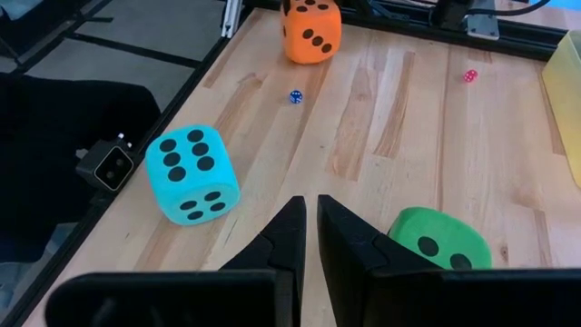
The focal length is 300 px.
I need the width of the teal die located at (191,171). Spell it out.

eight centimetres

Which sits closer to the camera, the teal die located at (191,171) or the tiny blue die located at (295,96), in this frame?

the teal die

